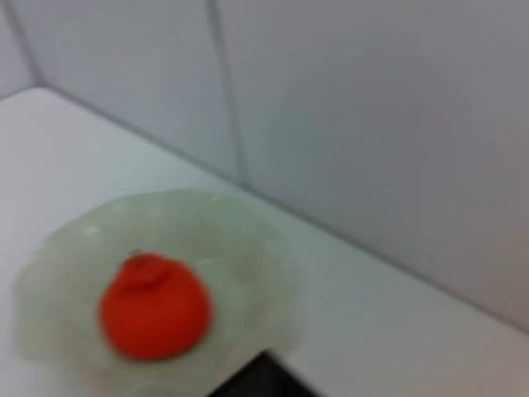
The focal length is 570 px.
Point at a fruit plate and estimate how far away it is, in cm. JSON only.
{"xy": [206, 230], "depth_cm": 51.3}
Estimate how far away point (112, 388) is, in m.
0.44
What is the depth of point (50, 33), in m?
0.67
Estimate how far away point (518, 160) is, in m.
0.37
